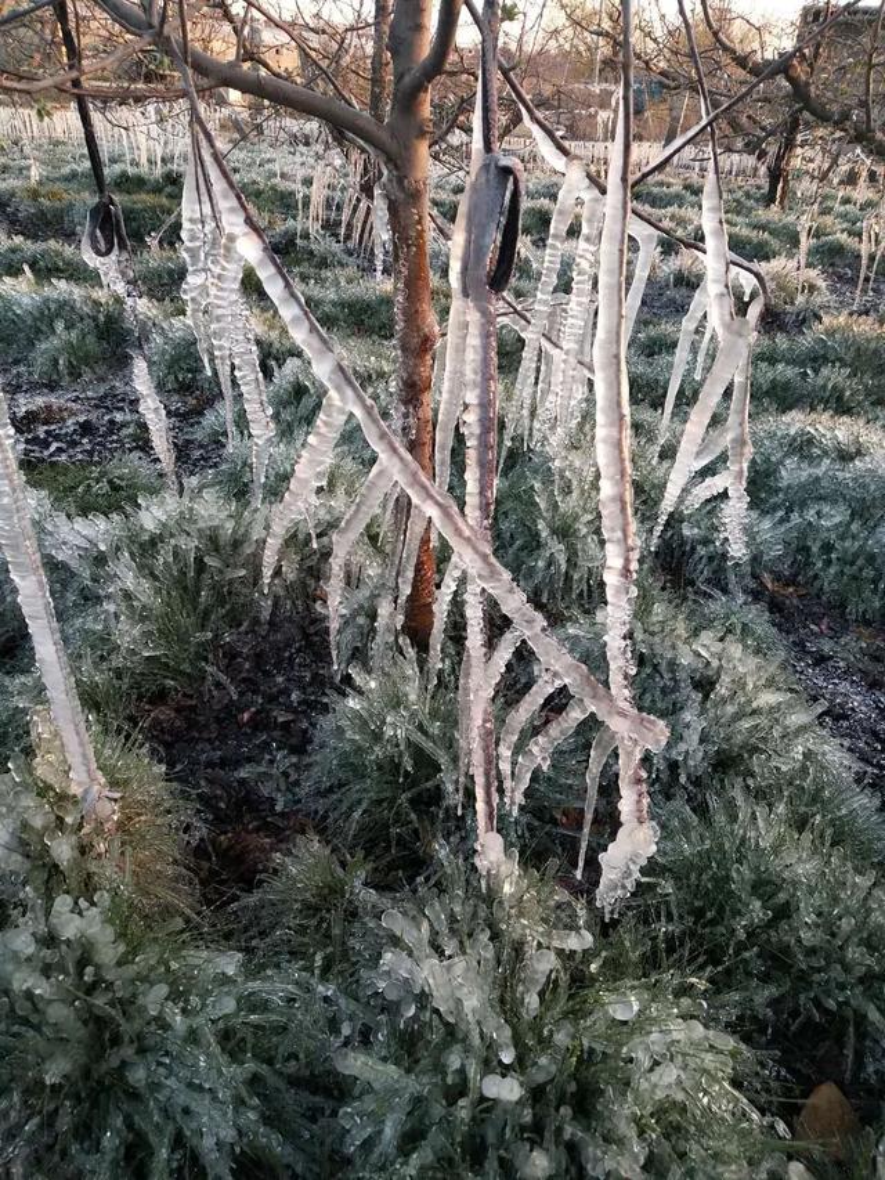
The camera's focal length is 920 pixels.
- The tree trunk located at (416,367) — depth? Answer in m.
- 1.36 m or so.
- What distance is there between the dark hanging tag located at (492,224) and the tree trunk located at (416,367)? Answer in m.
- ~0.69 m
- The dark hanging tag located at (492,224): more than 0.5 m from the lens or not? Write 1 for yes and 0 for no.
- 1
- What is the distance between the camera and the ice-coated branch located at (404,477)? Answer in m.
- About 0.69 m.
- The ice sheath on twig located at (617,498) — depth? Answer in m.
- Depth: 0.73 m.
